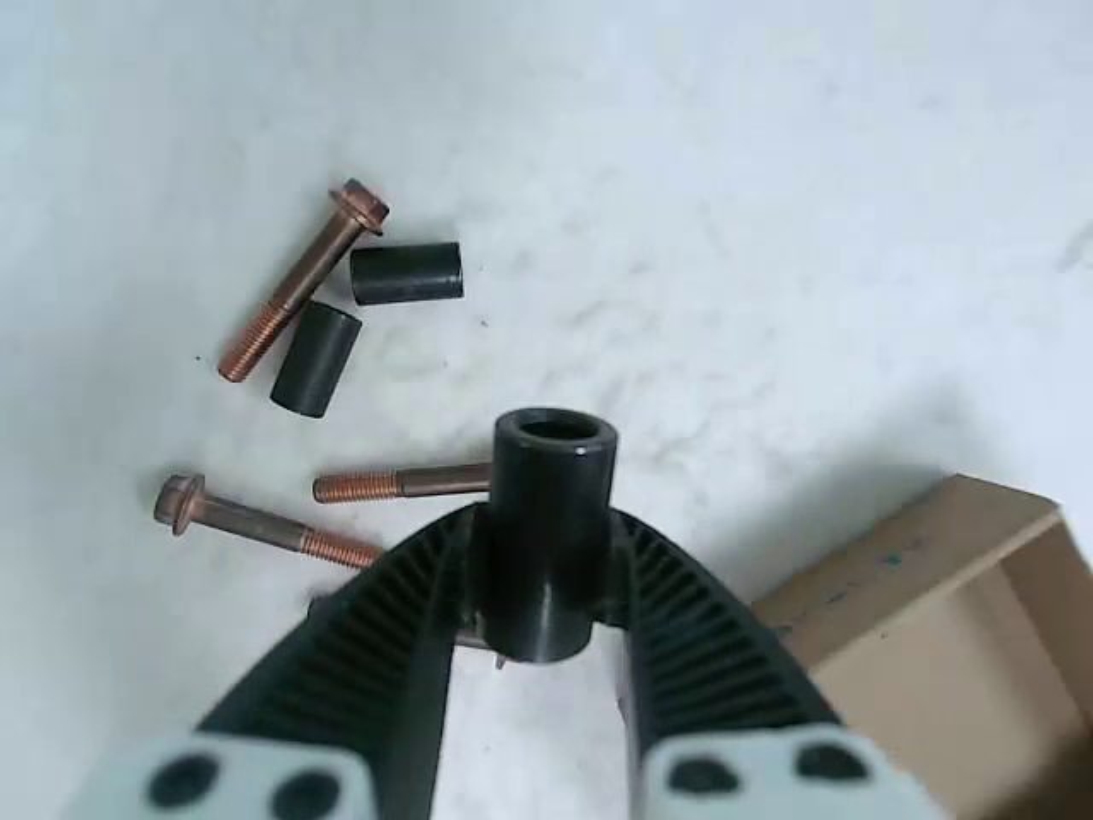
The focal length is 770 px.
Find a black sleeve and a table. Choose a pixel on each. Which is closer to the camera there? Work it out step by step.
Black sleeve: pixel (552, 453), depth ~ 11.9 cm
Table: pixel (735, 205), depth ~ 26.0 cm
Comparison: 11.9 < 26.0
Closer to the camera: black sleeve
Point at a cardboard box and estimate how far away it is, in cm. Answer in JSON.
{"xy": [957, 632], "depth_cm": 28.8}
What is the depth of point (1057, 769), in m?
0.301
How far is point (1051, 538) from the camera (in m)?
0.249
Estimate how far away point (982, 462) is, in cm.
28.2
